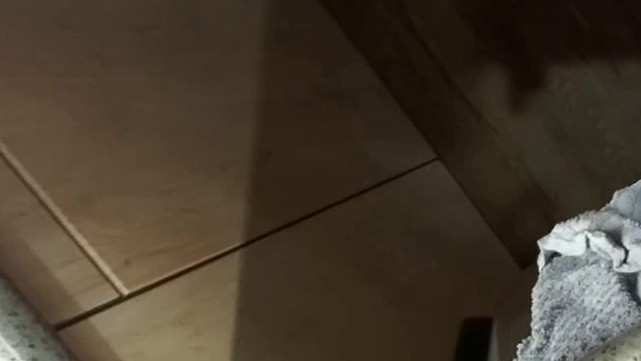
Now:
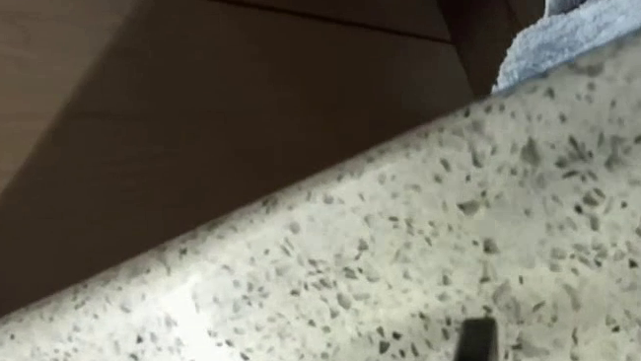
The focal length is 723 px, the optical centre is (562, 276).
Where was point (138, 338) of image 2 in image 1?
out of view
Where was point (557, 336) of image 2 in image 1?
out of view
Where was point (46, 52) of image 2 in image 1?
[207, 333]
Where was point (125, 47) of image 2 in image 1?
[244, 303]
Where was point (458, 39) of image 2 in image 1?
[439, 149]
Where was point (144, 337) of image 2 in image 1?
out of view
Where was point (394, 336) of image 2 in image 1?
out of view
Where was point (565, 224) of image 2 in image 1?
out of view
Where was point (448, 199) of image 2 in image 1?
out of view
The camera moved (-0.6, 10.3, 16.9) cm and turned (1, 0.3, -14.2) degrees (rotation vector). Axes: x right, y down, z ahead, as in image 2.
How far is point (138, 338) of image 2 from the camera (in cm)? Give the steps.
Same point in image 1: out of view, so can't triangulate
Depth by eye ~ 21.8 cm
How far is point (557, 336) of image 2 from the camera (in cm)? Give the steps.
Same point in image 1: out of view, so can't triangulate
Depth by eye ~ 18.4 cm
